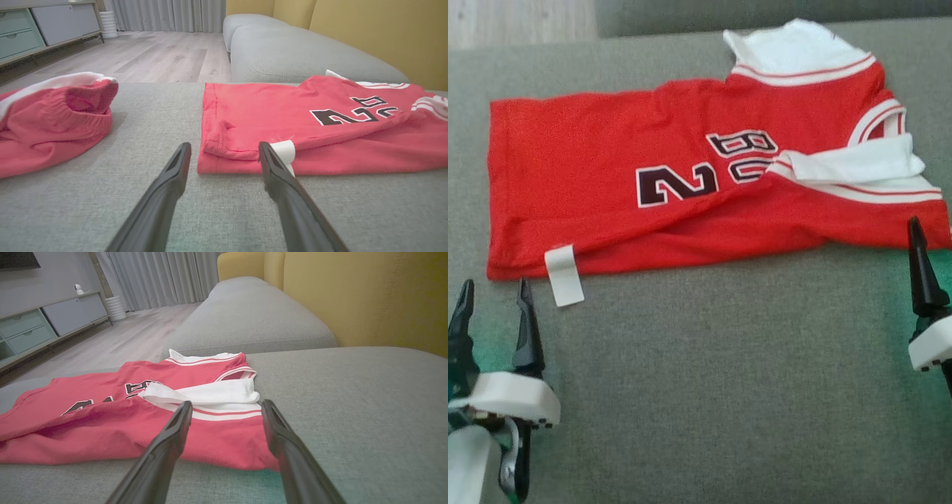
Input: What distance separates point (252, 158) from the low cabinet at pixel (41, 30) (meters)? A rough figure will do.
Output: 2.34 m.
Input: What distance separates point (223, 221) from point (134, 121) (meters)? A rough figure will do.
Output: 0.17 m.
Input: What distance separates point (102, 13) from point (288, 213) (meters)? A rough figure will do.
Output: 3.33 m.
